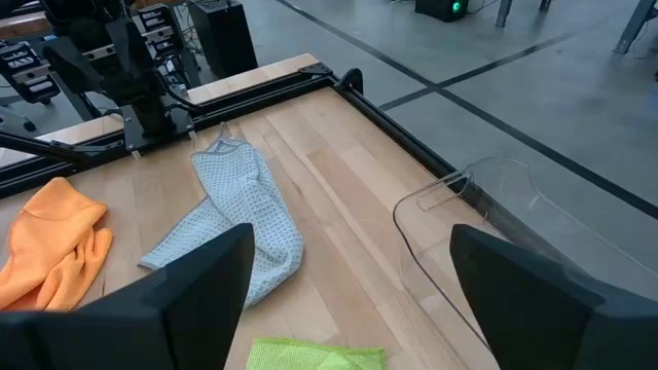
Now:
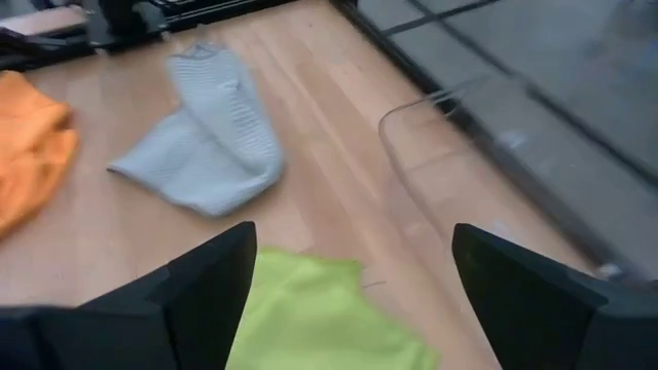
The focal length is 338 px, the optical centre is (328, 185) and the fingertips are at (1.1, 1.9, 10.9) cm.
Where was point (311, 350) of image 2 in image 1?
out of view
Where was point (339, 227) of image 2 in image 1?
[363, 313]
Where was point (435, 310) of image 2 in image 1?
out of view
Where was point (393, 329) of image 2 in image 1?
out of view
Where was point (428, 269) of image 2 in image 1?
[456, 355]
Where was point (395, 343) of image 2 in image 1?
out of view
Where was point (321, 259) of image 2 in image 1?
[348, 348]
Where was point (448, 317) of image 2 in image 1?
out of view
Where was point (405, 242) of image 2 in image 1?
[430, 325]
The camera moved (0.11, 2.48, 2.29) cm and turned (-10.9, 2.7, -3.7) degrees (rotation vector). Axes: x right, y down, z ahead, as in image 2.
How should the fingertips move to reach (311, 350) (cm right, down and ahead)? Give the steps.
Same point in image 1: out of view, so can't triangulate
Depth by eye: about 30.3 cm
Right of the camera: about -1.6 cm
Down from the camera: about 15.0 cm
From the fingertips = (right, down, depth) - fingertips = (-1.6, 15.0, 30.3) - (1.1, 1.9, 10.9) = (-2.7, 13.1, 19.4) cm
Between the fingers? no
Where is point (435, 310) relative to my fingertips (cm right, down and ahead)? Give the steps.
Same point in image 1: out of view, so can't triangulate
Depth by eye: about 32.1 cm
Right of the camera = (x - centre x) * depth / focal length = (435 - 328) * 32.1 / 338 = 10.2 cm
Down from the camera = (y - centre y) * depth / focal length = (310 - 185) * 32.1 / 338 = 11.9 cm
From the fingertips = (right, down, depth) - fingertips = (10.2, 11.9, 32.1) - (1.1, 1.9, 10.9) = (9.1, 10.0, 21.2) cm
Between the fingers? no
